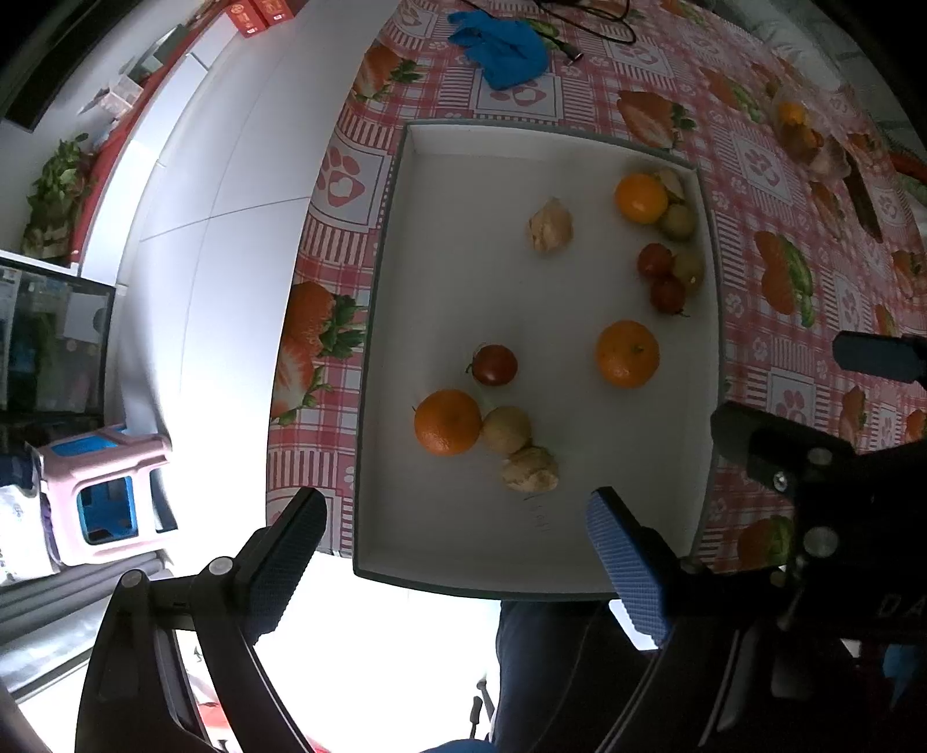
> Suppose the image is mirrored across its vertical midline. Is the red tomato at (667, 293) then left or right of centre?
Left
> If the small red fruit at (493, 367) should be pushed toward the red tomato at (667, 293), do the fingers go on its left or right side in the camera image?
Left
